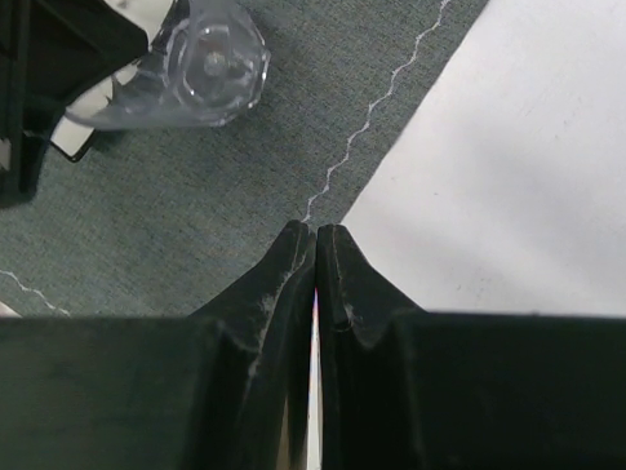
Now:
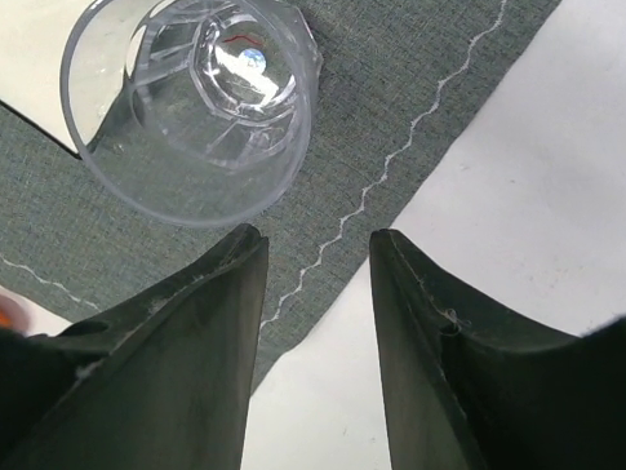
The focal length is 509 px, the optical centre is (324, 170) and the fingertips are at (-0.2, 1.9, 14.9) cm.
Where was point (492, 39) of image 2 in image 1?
[409, 71]
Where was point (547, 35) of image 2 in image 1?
[453, 69]
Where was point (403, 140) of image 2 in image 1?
[341, 154]
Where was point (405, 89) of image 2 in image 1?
[343, 112]
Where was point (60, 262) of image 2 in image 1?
[42, 270]
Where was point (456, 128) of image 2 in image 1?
[384, 144]
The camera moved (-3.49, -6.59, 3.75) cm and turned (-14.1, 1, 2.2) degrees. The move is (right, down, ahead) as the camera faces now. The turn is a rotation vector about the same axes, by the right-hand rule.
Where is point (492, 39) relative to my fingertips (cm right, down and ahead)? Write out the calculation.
Match in image 1: (409, 71)
Lens distortion: small
Corrected for the turn = (409, 71) rotated by (14.1, -1, -2.2) degrees = (400, -71)
Parallax in y = -71 - 39 = -110 px
Pixels from centre = -71 - 170 = -241 px
Depth = (focal length × move down - pixels from centre × move ahead) / parallax = (509 × (-6.59) - (-241) × 3.75) / (-110) = (-3354.31 - (-903.75)) / (-110) = -2450.56 / (-110) = 22.3 cm
Right of the camera = (x - centre x) × depth / focal length = (492 - 324) × 22.3 / 509 = 7.4 cm
Down from the camera = (y - centre y) × depth / focal length = (39 - 170) × 22.3 / 509 = -5.7 cm
Offset = (right, down, depth) - fingertips = (7.4, -5.7, 22.3) - (-0.2, 1.9, 14.9) = (7.6, -7.6, 7.4) cm
Between the fingers? no
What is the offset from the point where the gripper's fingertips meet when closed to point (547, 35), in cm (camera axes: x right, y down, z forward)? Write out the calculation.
Match in image 1: (453, 69)
Lens distortion: small
Corrected for the turn = (453, 69) rotated by (14.1, -1, -2.2) degrees = (447, -75)
Parallax in y = -75 - 35 = -110 px
Pixels from centre = -75 - 170 = -245 px
Depth = (focal length × move down - pixels from centre × move ahead) / parallax = (509 × (-6.59) - (-245) × 3.75) / (-110) = (-3354.31 - (-918.75)) / (-110) = -2435.56 / (-110) = 22.1 cm
Right of the camera = (x - centre x) × depth / focal length = (547 - 324) × 22.1 / 509 = 9.7 cm
Down from the camera = (y - centre y) × depth / focal length = (35 - 170) × 22.1 / 509 = -5.9 cm
Offset = (right, down, depth) - fingertips = (9.7, -5.9, 22.1) - (-0.2, 1.9, 14.9) = (9.9, -7.8, 7.2) cm
Between the fingers? no
